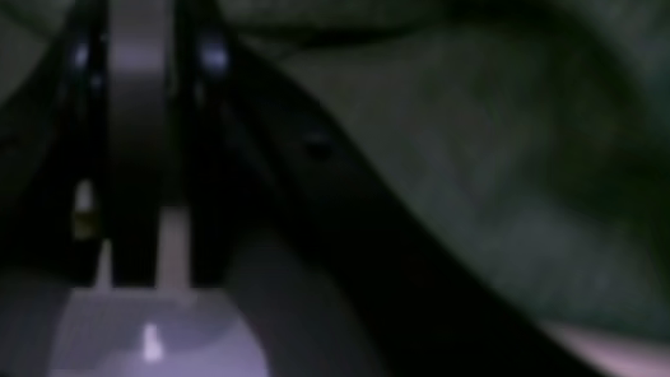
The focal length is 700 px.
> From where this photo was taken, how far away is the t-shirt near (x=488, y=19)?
15.9 centimeters
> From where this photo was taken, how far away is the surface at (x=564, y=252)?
16.8 centimeters
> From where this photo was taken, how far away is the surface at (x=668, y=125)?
16.7 centimeters
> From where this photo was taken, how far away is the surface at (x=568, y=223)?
17.0 centimeters
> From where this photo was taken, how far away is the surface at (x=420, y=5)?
14.9 centimeters
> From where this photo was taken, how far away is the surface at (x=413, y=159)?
15.2 centimeters
